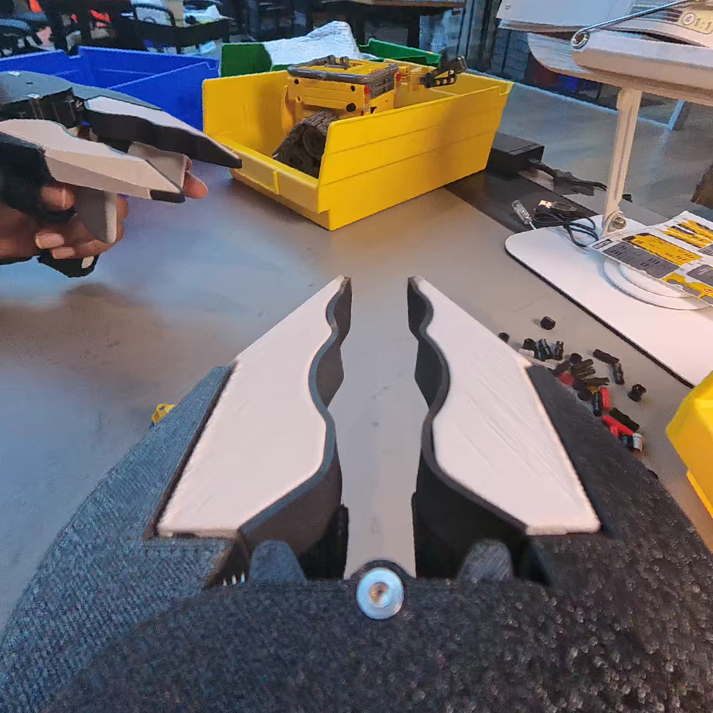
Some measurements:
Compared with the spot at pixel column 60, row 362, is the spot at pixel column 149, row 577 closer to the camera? Yes
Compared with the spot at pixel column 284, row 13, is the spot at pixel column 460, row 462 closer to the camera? Yes
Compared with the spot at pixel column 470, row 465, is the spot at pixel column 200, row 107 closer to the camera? No
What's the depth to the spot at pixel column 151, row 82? About 441 mm
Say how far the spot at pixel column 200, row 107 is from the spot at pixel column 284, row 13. About 4290 mm
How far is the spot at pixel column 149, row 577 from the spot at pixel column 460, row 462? About 49 mm
